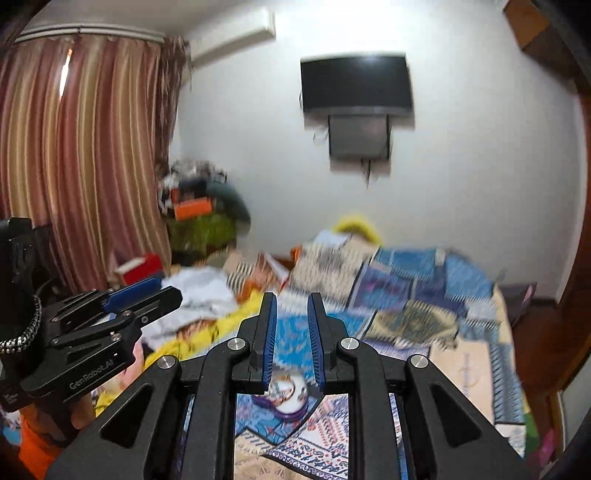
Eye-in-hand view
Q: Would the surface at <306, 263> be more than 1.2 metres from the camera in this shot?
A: no
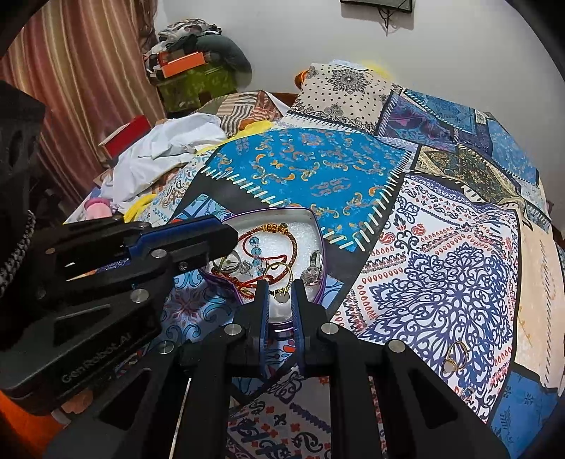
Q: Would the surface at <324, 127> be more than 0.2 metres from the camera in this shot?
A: yes
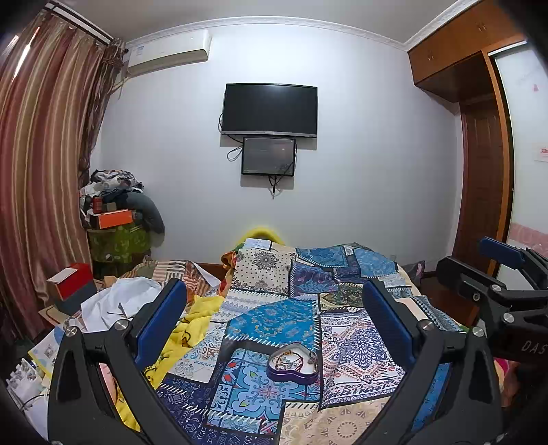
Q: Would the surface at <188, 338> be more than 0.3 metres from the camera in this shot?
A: yes
